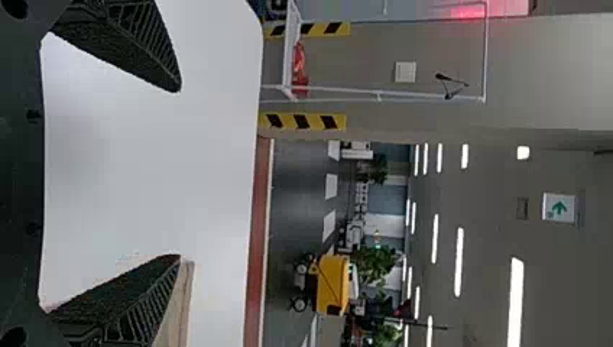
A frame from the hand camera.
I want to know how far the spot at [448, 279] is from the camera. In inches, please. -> around 266 inches
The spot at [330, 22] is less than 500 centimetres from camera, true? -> yes
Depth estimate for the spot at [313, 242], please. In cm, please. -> around 570 centimetres
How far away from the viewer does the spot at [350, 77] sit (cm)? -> around 207 centimetres
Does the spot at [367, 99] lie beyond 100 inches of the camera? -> no
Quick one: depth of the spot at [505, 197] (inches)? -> around 162 inches
